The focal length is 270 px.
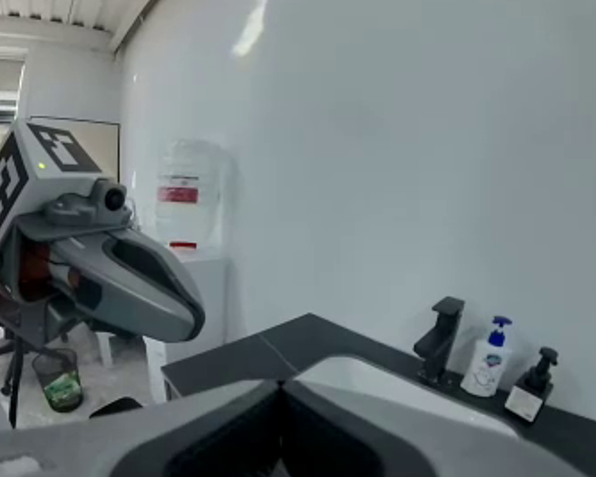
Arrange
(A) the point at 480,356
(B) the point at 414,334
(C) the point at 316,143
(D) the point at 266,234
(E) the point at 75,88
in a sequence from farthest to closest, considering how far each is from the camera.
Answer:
1. (E) the point at 75,88
2. (D) the point at 266,234
3. (C) the point at 316,143
4. (B) the point at 414,334
5. (A) the point at 480,356

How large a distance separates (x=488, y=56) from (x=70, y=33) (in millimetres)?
3363

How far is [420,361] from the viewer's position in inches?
22.46

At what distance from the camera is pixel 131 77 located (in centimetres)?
189.2

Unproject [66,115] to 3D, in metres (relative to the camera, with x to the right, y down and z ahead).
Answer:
(-2.199, -1.206, 1.955)

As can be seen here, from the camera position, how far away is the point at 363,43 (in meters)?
0.617

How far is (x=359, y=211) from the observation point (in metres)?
0.674

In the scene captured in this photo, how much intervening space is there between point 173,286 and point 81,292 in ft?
0.190

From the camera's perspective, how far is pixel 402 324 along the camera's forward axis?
61.8 cm

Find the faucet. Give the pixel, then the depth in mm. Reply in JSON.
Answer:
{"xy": [443, 336], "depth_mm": 464}

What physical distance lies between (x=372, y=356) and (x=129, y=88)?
8.621ft

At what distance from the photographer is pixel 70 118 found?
6.386ft

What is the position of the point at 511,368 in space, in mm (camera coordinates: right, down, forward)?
(450, 269, 456)

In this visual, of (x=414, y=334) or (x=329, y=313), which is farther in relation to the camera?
(x=329, y=313)

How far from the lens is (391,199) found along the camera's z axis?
2.026 ft

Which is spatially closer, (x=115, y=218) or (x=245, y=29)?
(x=115, y=218)

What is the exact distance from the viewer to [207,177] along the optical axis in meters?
0.941

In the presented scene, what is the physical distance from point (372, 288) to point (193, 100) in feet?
3.842
